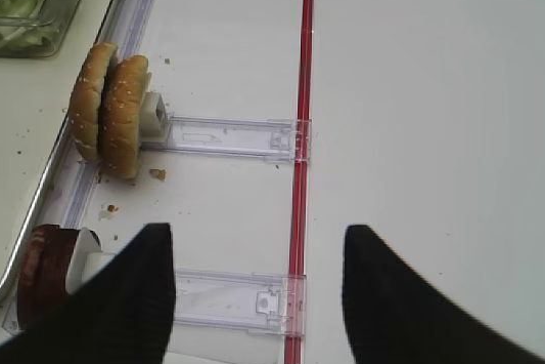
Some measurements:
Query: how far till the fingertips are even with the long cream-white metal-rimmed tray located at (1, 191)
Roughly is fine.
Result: about 24 cm
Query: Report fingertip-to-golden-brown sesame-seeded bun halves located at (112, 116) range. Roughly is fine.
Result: about 24 cm
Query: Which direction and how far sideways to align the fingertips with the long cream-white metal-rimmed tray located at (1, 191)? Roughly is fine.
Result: 19 cm left
